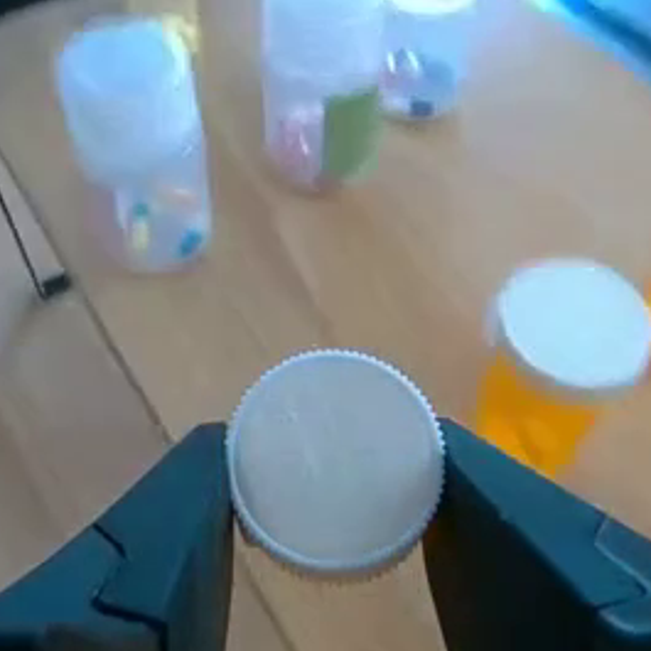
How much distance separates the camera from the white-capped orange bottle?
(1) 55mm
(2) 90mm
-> 2
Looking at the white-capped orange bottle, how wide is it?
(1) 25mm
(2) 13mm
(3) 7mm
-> 1
